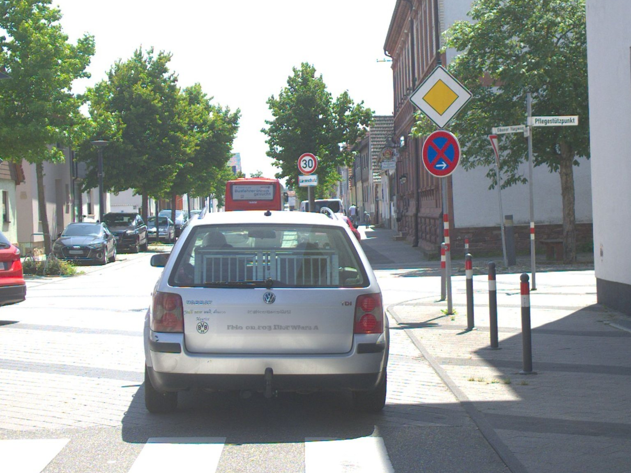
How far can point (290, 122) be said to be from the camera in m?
40.7

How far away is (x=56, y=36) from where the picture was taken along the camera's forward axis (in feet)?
128

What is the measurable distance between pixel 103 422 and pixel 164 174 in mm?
53940

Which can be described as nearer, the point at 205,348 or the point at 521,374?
the point at 205,348

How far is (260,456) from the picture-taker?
28.0 feet

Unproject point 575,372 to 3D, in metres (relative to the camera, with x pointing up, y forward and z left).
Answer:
(-1.16, 12.11, -2.23)

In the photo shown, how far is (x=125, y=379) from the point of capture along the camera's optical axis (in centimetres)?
1230

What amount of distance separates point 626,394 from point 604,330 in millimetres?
5108

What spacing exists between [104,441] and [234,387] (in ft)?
2.95

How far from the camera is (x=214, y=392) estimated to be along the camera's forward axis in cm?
891

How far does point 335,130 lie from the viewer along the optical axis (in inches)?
1622

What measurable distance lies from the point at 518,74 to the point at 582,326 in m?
17.4

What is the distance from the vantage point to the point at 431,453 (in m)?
8.56

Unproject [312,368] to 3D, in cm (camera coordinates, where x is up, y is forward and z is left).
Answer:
(-84, 893, 2)

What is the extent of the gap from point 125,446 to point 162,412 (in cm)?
83

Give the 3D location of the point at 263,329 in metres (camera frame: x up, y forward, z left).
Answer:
(-0.59, 8.93, 0.33)

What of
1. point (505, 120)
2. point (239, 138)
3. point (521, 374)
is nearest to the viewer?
point (521, 374)

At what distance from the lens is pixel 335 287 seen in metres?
9.20

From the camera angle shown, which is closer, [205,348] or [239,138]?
[205,348]

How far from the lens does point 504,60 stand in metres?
32.8

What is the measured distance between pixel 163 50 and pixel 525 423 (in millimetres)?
56086

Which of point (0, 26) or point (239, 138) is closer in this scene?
point (0, 26)

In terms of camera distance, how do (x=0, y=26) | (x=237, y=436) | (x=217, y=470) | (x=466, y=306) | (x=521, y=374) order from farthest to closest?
(x=0, y=26) → (x=466, y=306) → (x=521, y=374) → (x=237, y=436) → (x=217, y=470)
